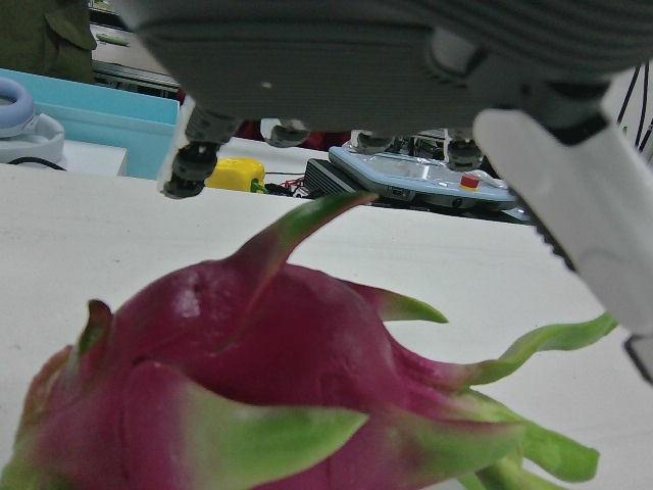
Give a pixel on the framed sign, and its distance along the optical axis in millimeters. Not in view.
